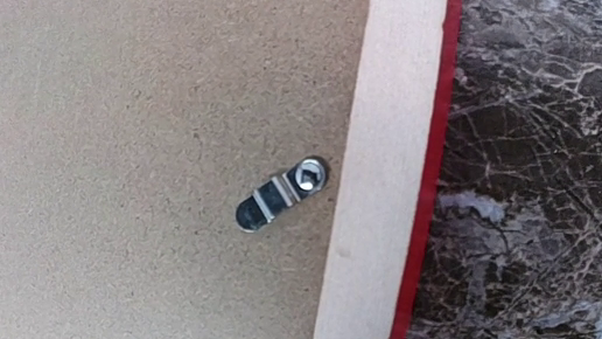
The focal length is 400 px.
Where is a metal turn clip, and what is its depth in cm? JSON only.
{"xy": [280, 193], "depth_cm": 9.4}
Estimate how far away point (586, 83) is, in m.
0.073
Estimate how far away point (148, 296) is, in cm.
10.6
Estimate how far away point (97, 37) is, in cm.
10.9
